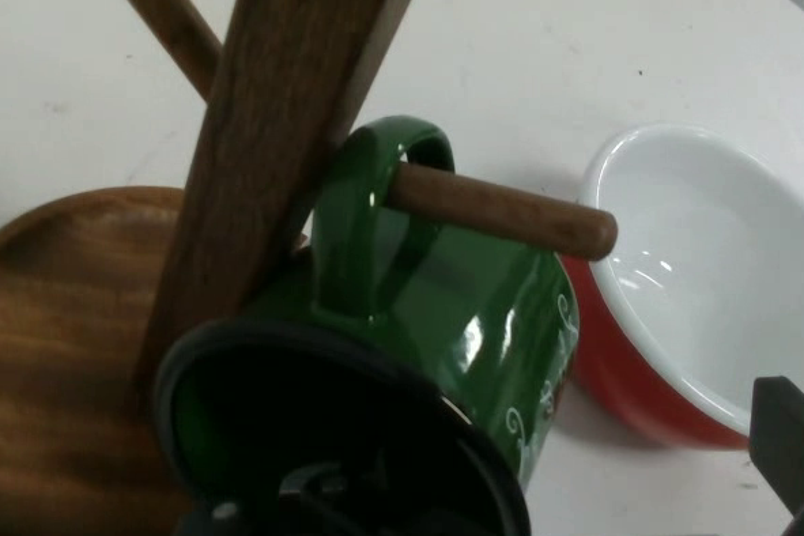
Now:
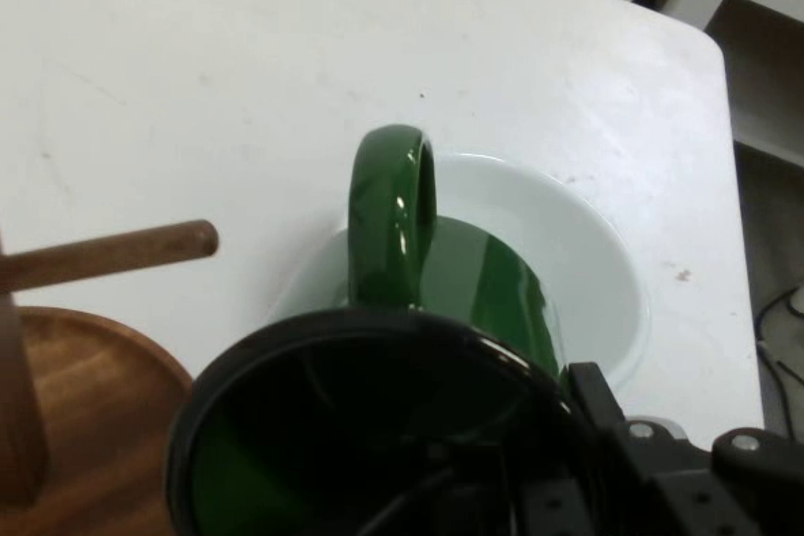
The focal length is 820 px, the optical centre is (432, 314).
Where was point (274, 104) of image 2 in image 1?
[498, 36]
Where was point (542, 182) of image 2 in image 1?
[787, 191]
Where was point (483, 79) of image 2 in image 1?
[700, 73]
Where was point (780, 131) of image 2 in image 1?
out of view
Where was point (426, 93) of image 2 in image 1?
[644, 70]
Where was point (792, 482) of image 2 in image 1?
moved
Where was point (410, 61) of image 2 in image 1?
[633, 34]
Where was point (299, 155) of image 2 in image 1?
[515, 96]
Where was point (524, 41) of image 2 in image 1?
[744, 47]
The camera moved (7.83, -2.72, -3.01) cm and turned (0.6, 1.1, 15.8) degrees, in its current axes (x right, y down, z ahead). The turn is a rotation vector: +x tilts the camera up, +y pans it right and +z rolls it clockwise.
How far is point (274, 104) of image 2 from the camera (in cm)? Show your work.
Same point in image 1: (498, 36)
Lens distortion: small
With the camera's turn undone = (498, 36) rotated by (-0.6, -1.1, -15.8) degrees = (406, 40)
Shift in x = 406 - 274 = 132 px
Pixels from centre = 406 - 432 = -26 px
Depth = (focal length * move right - pixels from centre * move ahead) / shift = (820 * 7.83 - (-26) * (-3.01)) / 132 = (6420.6 - 78.26) / 132 = 6342.34 / 132 = 48.0 cm
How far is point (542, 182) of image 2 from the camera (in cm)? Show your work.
Same point in image 1: (787, 191)
Lens distortion: small
With the camera's turn undone = (787, 191) rotated by (-0.6, -1.1, -15.8) degrees = (723, 112)
Shift in x = 723 - 542 = 181 px
Pixels from centre = 723 - 432 = 291 px
Depth = (focal length * move right - pixels from centre * move ahead) / shift = (820 * 7.83 - 291 * (-3.01)) / 181 = (6420.6 - (-875.91)) / 181 = 7296.51 / 181 = 40.3 cm
